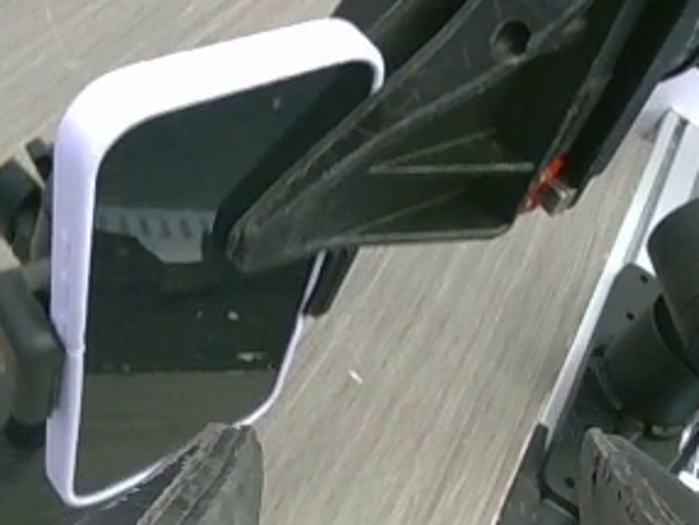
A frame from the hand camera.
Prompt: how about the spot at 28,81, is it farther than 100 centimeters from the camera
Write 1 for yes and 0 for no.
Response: 0

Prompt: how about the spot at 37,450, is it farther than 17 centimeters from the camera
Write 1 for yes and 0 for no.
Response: 1

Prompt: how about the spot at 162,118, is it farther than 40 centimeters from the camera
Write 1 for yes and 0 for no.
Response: 0

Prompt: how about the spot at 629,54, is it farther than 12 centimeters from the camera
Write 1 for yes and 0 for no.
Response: 1

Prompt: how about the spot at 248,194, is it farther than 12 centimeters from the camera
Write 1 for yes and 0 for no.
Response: 1

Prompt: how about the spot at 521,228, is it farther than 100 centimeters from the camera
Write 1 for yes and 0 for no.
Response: 0

